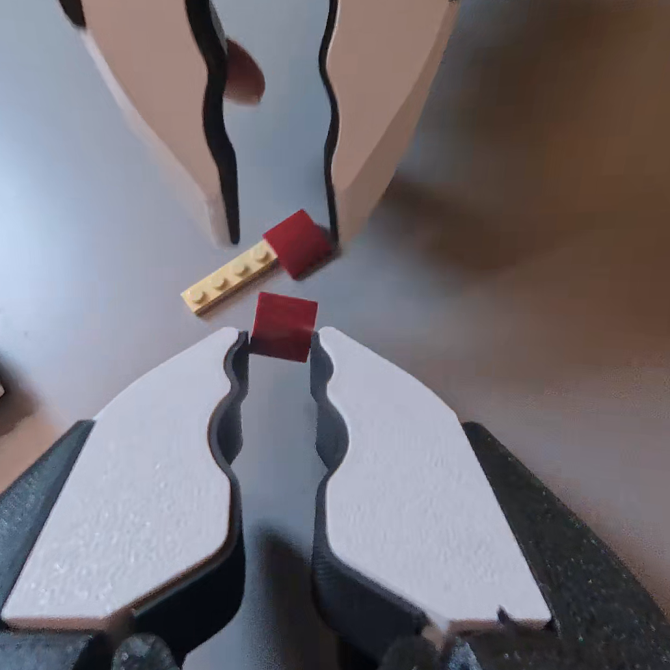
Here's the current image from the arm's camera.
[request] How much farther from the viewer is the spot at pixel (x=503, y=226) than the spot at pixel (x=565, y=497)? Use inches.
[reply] 1.2 inches
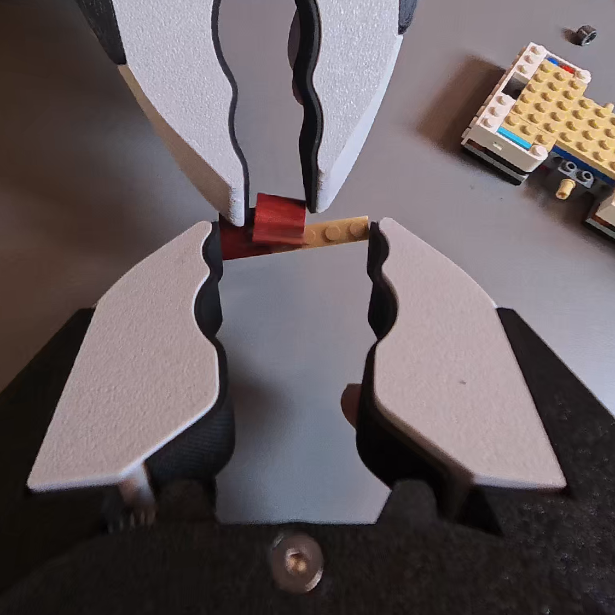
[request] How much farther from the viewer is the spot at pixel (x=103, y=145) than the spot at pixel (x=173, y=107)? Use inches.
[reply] 3.4 inches
